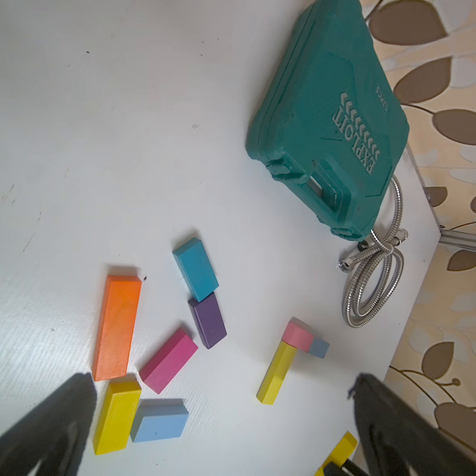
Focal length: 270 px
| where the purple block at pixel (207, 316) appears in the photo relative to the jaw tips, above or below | Above. |
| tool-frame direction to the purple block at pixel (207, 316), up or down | Down. |
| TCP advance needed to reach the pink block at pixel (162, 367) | 12.9 centimeters. |
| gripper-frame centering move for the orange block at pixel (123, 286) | Left 9.0 centimeters, then down 5.6 centimeters. |
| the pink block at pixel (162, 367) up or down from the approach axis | Down. |
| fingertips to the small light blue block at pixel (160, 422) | Left 7.0 centimeters, then down 21.0 centimeters, then forward 11.1 centimeters. |
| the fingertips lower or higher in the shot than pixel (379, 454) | Higher. |
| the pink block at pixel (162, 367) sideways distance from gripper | Left 6.5 centimeters. |
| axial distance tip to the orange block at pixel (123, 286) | 13.1 centimeters. |
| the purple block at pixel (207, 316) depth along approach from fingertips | 17.1 centimeters. |
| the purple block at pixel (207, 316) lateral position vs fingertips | Left 1.9 centimeters. |
